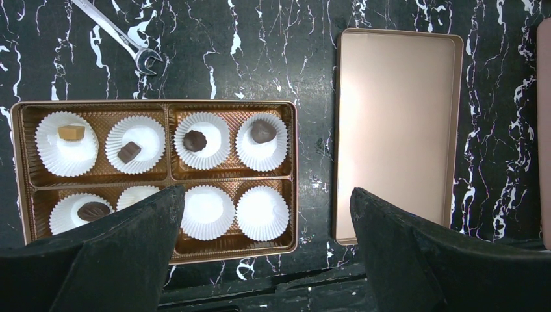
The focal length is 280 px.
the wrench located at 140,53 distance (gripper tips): 31 cm.
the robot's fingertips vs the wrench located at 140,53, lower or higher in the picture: Lower.
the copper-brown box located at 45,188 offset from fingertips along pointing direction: 10 cm.
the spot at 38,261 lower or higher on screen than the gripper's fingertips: Lower.
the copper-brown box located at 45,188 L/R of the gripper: Left.
